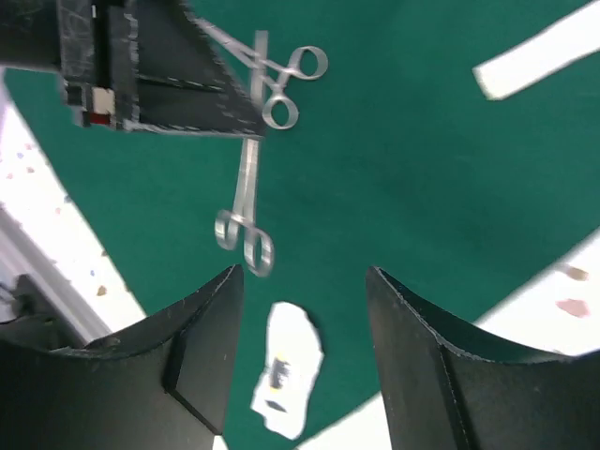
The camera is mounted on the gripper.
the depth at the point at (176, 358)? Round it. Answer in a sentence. The estimated depth of the point at (176, 358) from the camera is 3 inches.
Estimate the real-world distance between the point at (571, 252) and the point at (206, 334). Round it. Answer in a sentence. The straight-line distance between the point at (571, 252) and the point at (206, 334) is 9 inches.
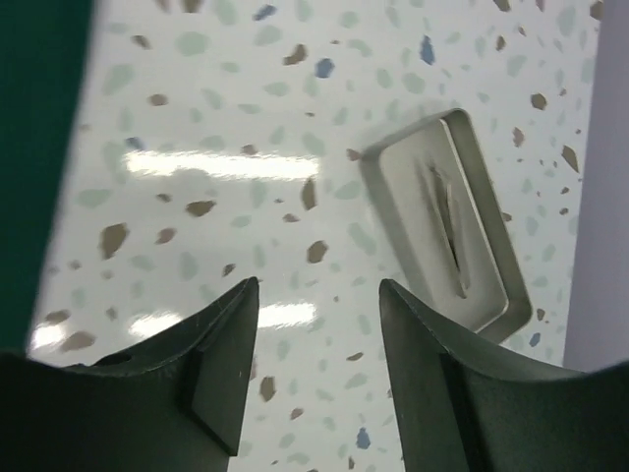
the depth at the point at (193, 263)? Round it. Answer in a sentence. The estimated depth of the point at (193, 263) from the camera is 11 inches.
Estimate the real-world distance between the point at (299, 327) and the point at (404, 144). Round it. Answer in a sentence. The straight-line distance between the point at (299, 327) and the point at (404, 144) is 7 inches.
